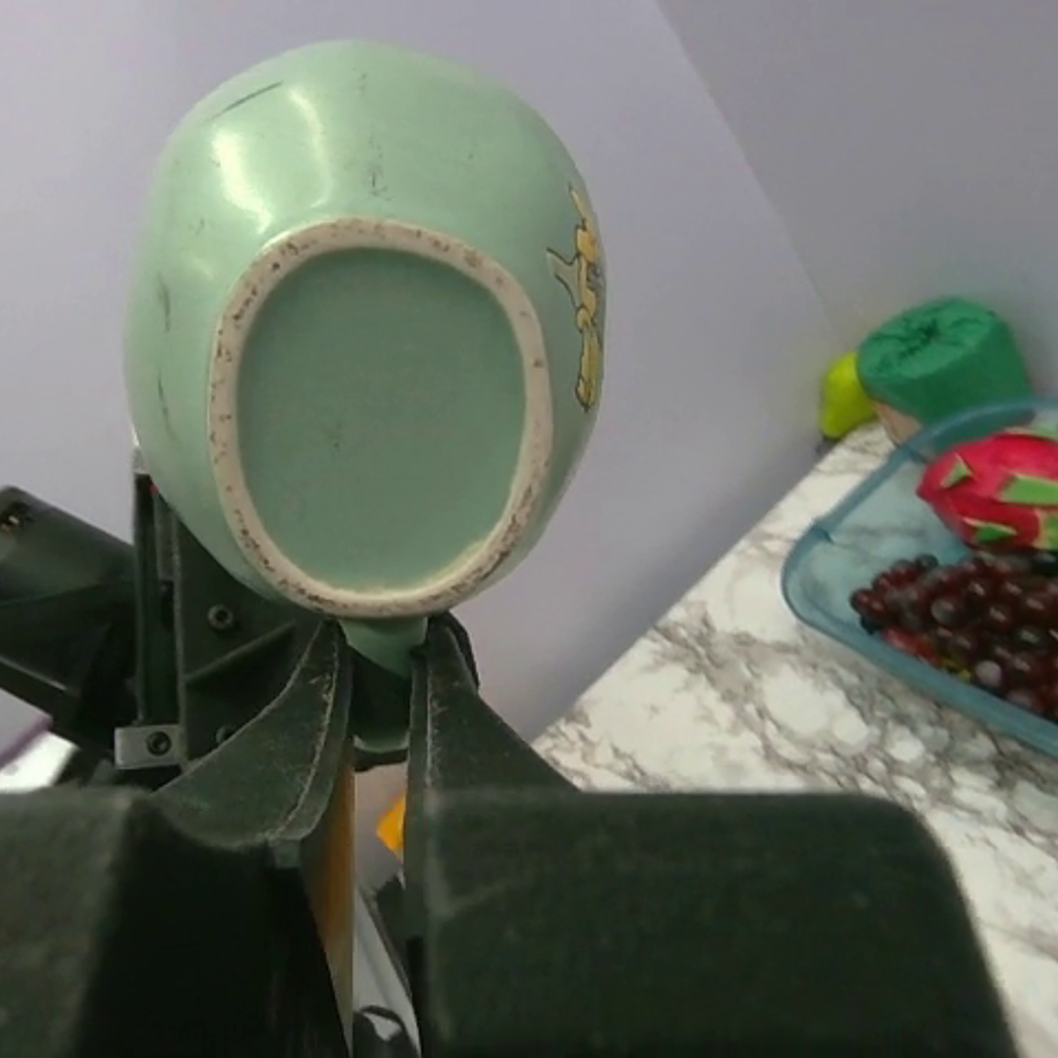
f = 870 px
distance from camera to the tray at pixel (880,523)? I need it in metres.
roughly 0.701 m

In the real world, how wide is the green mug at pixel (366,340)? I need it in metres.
roughly 0.072 m

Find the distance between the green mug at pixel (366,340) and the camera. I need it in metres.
roughly 0.114 m

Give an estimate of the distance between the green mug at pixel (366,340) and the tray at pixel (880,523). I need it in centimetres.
roughly 69.8 cm

